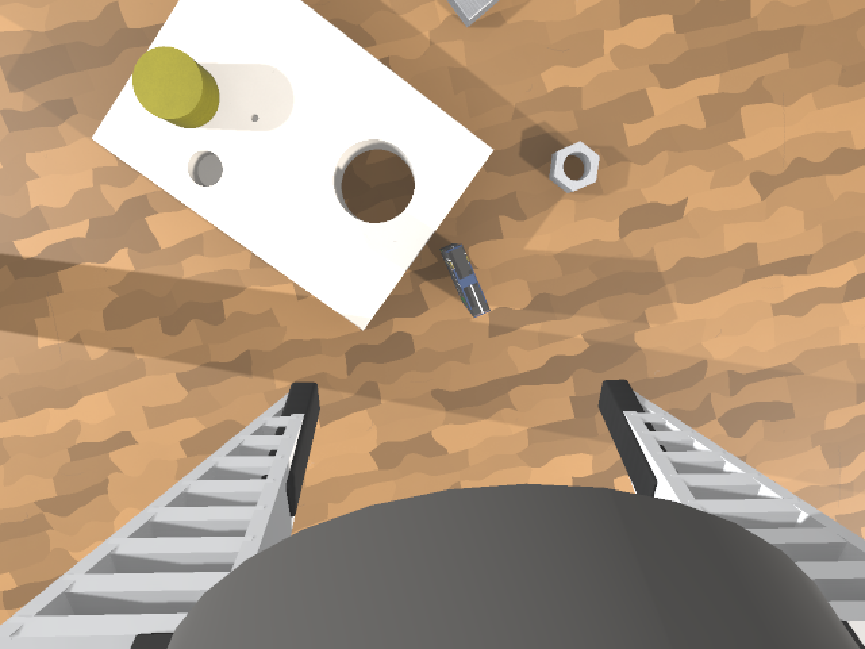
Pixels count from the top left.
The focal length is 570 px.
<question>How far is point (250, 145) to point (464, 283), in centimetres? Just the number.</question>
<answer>14.1</answer>
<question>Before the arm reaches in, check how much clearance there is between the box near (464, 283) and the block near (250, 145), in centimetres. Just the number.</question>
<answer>1.0</answer>
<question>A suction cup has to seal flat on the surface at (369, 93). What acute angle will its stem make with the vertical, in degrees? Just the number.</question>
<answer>0</answer>
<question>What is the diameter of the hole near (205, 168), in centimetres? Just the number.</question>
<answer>1.9</answer>
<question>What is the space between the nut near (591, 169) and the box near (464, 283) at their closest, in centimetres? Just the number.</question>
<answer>7.2</answer>
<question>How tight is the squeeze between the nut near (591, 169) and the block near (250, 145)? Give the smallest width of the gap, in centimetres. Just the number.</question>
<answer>4.1</answer>
